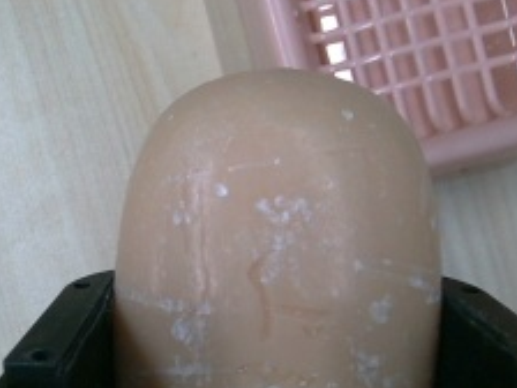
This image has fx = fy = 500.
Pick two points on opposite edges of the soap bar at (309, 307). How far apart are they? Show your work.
True span: about 5.1 cm
Endpoints: (116, 307), (437, 307)
Span in the image = 437 - 116 = 321 px
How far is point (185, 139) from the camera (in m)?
0.075
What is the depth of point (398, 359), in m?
0.075
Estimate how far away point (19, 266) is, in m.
0.162
